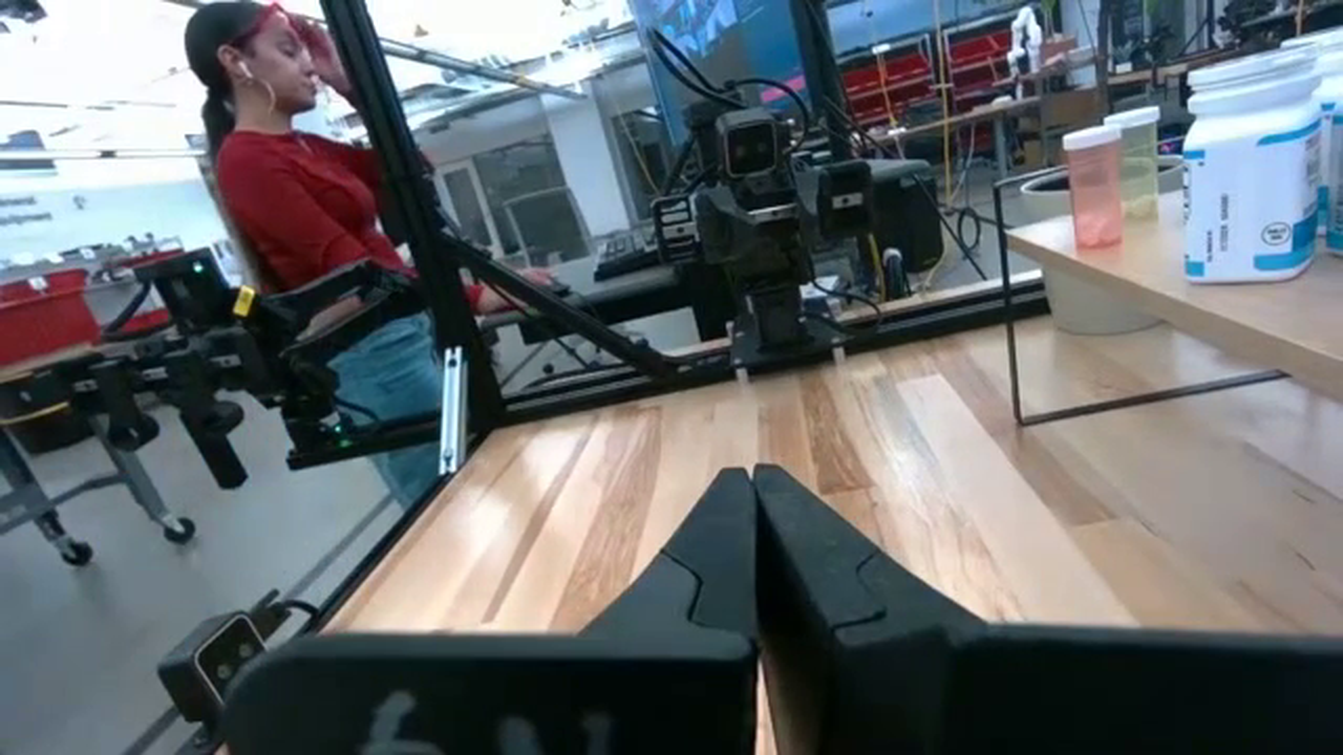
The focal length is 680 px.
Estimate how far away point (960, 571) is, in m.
0.377
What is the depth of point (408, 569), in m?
0.546
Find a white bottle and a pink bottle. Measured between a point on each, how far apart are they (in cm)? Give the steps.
White bottle: at (1251, 143), depth ≈ 25.0 cm
Pink bottle: at (1094, 143), depth ≈ 36.2 cm
Offset across the image ≈ 4.1 cm
Depth offset = 36.2 − 25.0 = 11.2 cm
Distance = √(offset across the image² + depth offset²) = √(4.1² + 11.2²) = 11.9 cm
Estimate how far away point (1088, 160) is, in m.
0.365
